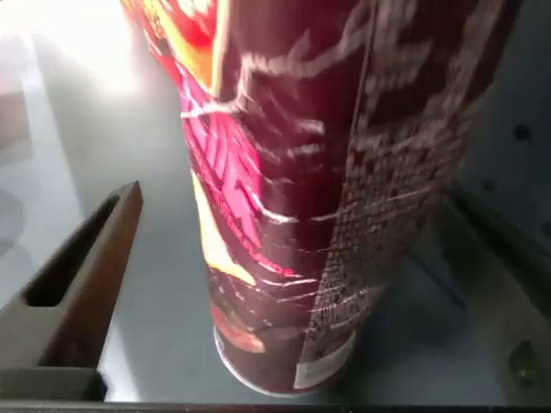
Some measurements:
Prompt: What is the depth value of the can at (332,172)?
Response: 6.3 cm.

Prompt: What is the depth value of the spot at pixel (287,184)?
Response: 6.6 cm.

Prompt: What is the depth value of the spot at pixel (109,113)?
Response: 32.2 cm.

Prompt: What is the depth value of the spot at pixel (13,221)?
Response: 24.2 cm.

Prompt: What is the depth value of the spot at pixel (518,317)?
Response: 8.2 cm.

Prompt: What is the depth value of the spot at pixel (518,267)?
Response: 8.5 cm.

